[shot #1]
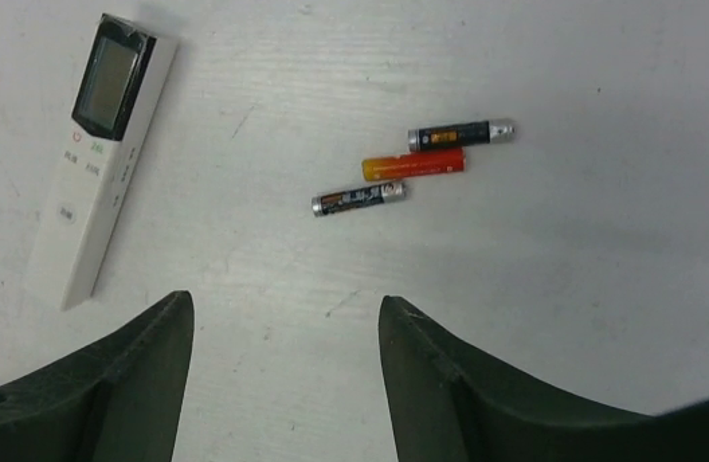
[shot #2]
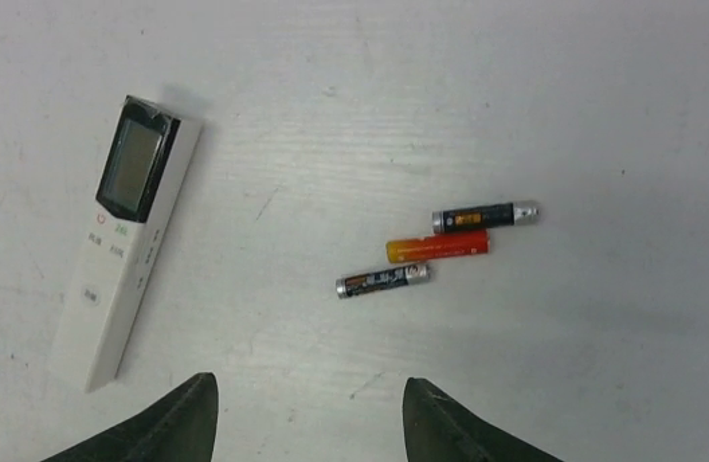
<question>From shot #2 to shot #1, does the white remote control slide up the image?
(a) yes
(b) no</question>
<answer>(a)</answer>
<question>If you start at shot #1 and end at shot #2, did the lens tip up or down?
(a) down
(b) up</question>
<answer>(b)</answer>
